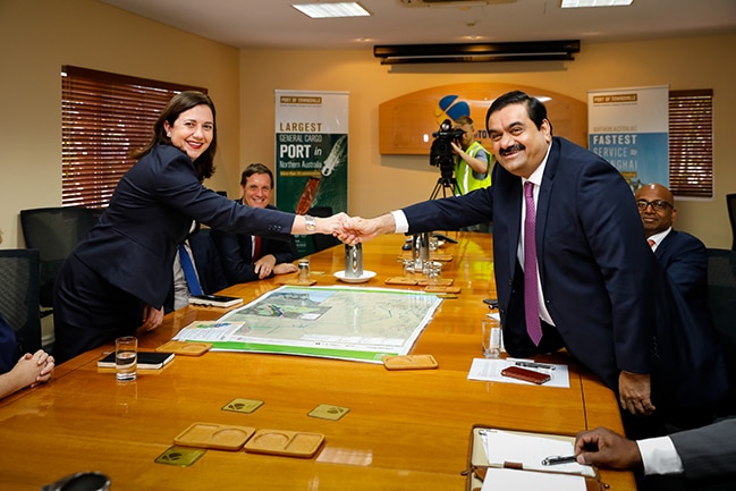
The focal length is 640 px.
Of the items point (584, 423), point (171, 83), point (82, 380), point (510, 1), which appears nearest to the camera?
point (584, 423)

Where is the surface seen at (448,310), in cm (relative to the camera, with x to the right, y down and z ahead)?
(31, 25, 245)

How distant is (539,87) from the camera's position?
23.5ft

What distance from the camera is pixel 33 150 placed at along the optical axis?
4.85m

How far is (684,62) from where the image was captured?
6801 mm

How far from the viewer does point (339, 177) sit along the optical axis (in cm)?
752

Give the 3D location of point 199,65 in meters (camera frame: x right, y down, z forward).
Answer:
(-1.80, -1.93, 6.84)

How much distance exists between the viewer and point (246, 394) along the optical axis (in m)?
1.55

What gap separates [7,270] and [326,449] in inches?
60.2

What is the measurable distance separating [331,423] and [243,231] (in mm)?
1105

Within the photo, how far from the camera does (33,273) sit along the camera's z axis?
2244mm

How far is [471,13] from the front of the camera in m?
5.64

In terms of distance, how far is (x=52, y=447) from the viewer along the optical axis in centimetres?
125

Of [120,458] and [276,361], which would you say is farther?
[276,361]

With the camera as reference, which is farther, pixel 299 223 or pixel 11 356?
pixel 299 223

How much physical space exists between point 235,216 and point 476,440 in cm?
128

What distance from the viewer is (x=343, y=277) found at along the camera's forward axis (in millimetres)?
3055

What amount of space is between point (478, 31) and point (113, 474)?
6.12 m

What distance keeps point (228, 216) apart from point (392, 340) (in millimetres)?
728

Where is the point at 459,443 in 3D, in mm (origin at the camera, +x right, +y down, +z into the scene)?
(184, 398, 1284)

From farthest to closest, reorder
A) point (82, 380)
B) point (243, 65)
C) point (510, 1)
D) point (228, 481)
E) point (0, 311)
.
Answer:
point (243, 65)
point (510, 1)
point (0, 311)
point (82, 380)
point (228, 481)

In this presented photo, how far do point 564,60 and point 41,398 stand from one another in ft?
22.2

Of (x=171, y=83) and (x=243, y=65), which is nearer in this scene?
(x=171, y=83)
